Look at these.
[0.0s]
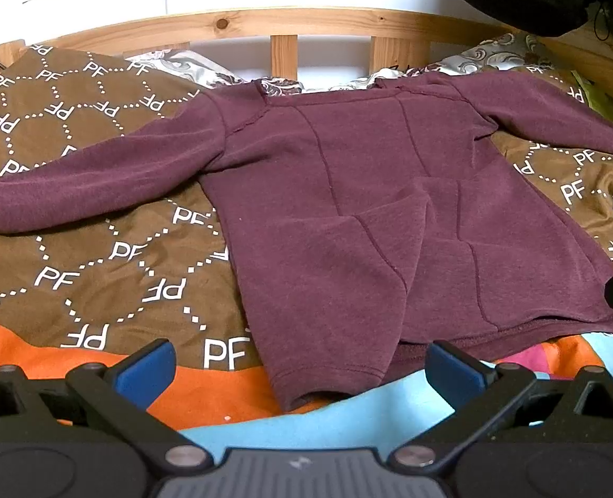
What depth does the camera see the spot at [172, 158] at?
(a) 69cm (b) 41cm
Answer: b
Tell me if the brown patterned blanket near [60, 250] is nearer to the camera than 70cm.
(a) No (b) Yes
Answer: b
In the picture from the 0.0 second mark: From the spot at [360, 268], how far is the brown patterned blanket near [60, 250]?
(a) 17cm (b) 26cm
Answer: b
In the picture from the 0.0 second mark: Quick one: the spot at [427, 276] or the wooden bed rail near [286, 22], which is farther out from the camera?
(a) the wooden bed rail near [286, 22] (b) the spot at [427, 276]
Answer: a
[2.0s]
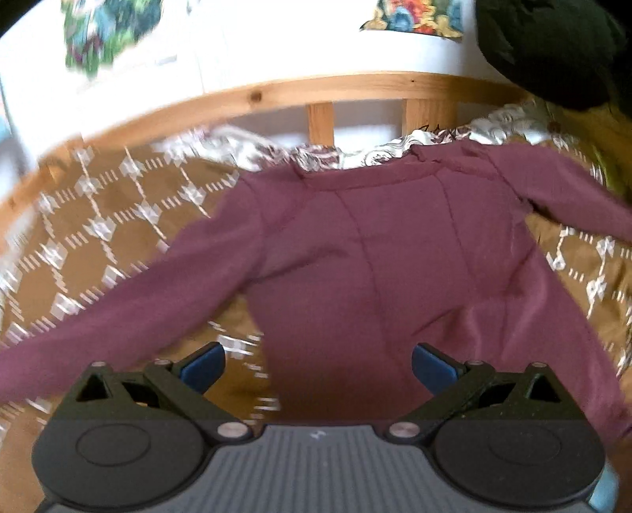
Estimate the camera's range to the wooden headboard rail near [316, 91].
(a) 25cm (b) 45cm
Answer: b
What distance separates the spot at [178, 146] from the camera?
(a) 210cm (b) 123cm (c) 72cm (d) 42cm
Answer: d
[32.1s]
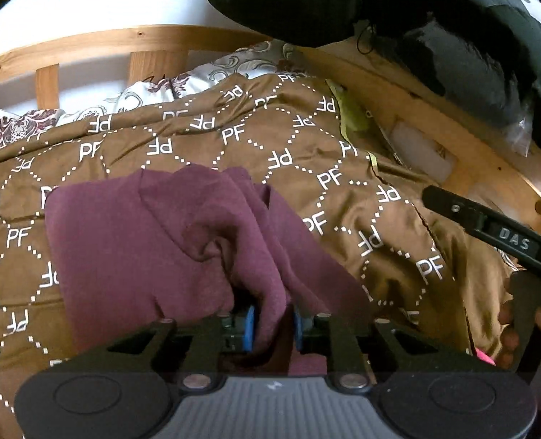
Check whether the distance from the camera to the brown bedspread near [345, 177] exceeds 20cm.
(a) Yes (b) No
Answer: a
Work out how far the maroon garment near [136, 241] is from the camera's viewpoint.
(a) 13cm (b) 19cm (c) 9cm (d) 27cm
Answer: b
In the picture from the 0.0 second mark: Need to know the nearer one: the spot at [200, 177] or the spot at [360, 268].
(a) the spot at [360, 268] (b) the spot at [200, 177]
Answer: a
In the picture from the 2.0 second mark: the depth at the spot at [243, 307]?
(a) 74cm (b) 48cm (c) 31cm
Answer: c
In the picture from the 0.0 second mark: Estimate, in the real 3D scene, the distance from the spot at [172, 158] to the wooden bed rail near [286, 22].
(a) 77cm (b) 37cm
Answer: b
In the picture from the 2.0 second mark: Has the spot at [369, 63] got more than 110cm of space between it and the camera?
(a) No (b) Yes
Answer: a
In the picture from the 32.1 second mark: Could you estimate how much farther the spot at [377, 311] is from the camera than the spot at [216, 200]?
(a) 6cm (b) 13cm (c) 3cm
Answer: c
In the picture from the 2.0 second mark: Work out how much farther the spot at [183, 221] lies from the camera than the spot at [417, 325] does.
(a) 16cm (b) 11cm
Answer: b
